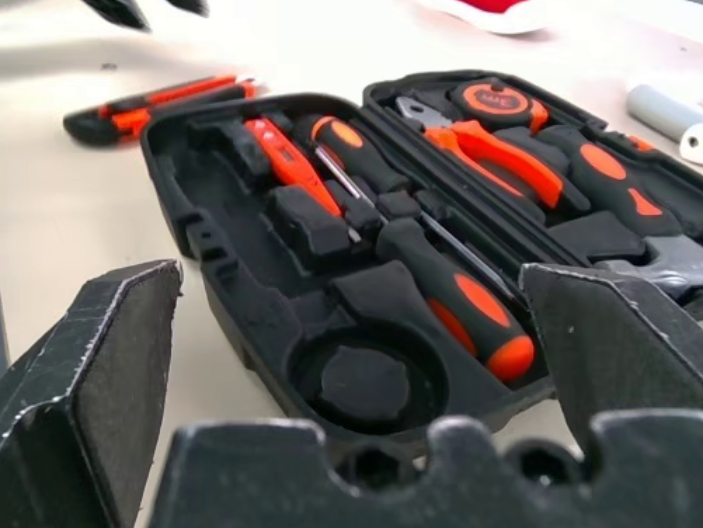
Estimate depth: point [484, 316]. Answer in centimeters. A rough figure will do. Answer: 22
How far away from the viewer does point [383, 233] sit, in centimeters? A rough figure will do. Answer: 26
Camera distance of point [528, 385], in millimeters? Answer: 205
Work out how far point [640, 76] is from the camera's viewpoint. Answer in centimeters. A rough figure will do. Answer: 58
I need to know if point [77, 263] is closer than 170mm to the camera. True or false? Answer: false
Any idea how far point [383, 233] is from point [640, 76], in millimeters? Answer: 454
